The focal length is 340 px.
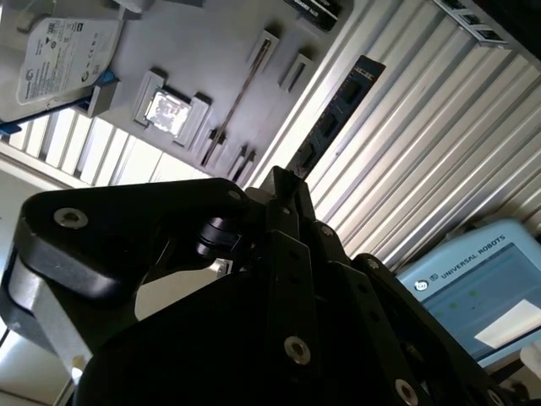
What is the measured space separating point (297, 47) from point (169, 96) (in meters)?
0.129

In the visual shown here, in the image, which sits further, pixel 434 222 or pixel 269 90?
pixel 434 222

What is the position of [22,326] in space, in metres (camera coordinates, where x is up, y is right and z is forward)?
(-0.029, -0.057, 0.077)

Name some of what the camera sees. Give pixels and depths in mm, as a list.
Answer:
- ram (338, 110): 141 mm

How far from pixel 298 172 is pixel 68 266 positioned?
109 millimetres

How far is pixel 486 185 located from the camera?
37.1 centimetres

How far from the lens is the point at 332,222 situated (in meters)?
0.402

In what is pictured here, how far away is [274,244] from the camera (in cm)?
9.1

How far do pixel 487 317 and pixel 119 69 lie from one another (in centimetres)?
51.9

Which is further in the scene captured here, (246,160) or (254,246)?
(246,160)

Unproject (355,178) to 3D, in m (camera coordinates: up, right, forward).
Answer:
(0.026, 0.096, 0.374)

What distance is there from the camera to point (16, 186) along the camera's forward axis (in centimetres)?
39.2

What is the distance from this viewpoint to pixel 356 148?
0.356 metres

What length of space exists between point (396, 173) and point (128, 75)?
29.3cm

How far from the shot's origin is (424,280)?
1.283ft

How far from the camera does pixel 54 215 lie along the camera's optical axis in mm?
70

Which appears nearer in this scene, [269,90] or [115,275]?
[115,275]

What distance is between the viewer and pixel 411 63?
31.4cm
